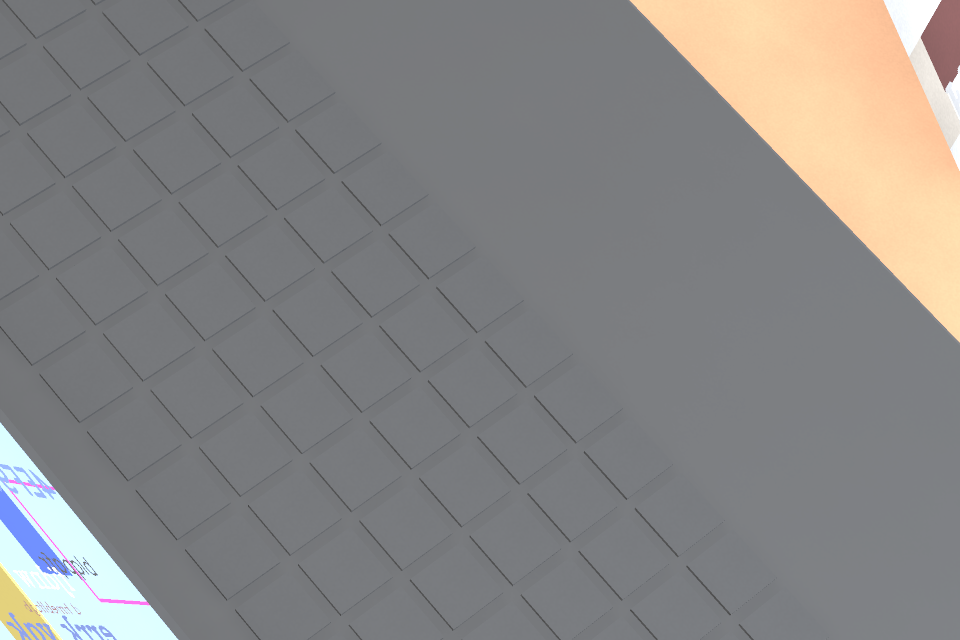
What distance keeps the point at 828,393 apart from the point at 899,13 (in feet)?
0.43

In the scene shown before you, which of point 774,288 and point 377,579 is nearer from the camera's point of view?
point 377,579

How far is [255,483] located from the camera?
0.61m

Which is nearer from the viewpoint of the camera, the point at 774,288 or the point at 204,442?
the point at 204,442

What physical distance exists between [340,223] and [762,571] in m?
0.14

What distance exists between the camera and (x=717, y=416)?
646mm

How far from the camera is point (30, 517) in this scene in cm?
56.4

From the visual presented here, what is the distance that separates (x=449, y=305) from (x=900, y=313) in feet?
0.39

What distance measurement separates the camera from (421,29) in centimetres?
68.6

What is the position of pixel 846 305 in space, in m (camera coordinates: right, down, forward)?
(0.096, -0.004, 0.668)

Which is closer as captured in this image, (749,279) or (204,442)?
(204,442)

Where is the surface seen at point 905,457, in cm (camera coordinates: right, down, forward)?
(10.8, 3.5, 65.0)

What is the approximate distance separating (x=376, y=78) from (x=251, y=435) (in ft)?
0.36

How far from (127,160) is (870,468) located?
0.20m

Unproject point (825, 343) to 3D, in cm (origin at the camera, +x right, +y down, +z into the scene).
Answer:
(8.9, 0.6, 66.2)

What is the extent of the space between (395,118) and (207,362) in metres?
0.09

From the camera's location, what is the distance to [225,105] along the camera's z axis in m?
0.66

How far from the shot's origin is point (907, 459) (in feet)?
2.13

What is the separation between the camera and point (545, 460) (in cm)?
63.0

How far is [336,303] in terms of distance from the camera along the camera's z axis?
0.64 meters

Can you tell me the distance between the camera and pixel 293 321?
636 mm
